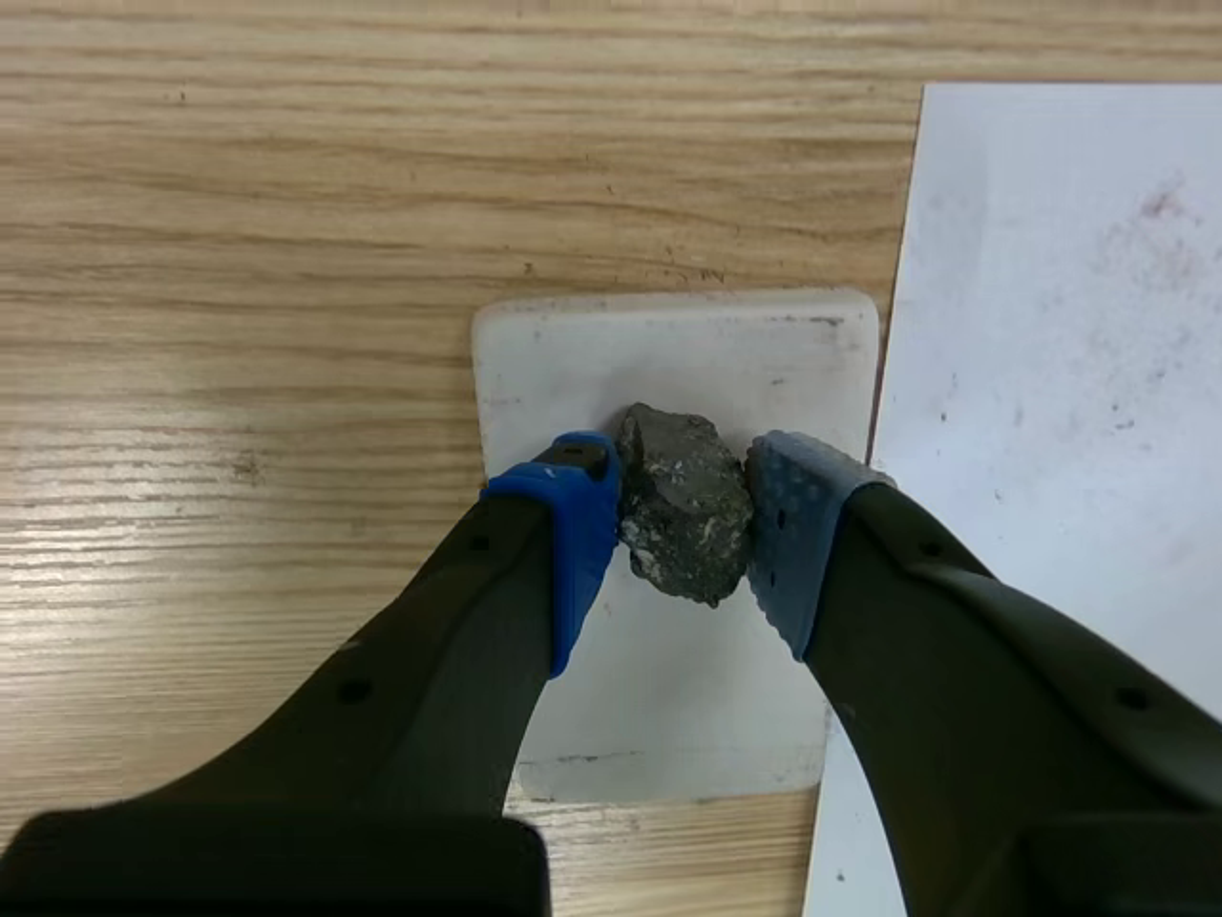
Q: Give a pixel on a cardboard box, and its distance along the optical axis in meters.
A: No cardboard box in view, so I can't say.
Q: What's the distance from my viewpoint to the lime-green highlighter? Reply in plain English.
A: I don't see a lime-green highlighter.
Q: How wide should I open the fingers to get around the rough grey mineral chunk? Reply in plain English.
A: Looks like 0.023 m.
